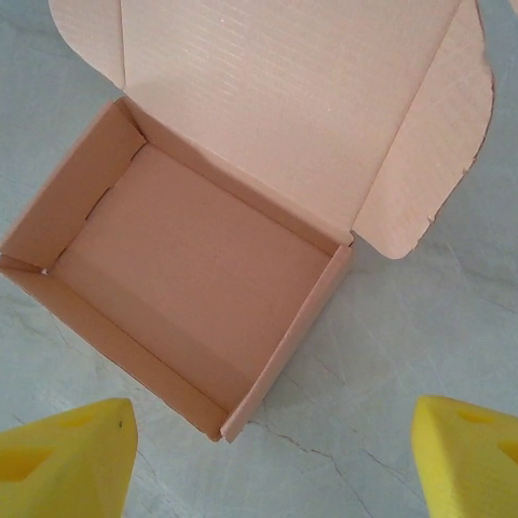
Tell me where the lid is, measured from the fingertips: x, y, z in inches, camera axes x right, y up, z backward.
(1.1, 3.5, -2.1)
